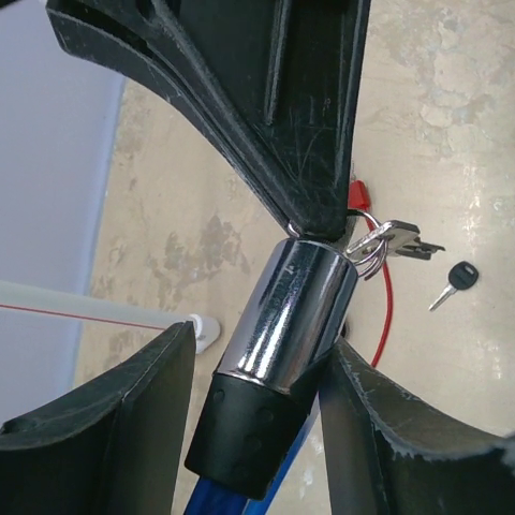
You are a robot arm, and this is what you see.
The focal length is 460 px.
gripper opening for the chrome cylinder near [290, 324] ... 23 mm
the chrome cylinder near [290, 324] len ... 37 mm
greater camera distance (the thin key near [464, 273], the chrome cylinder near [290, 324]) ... the thin key
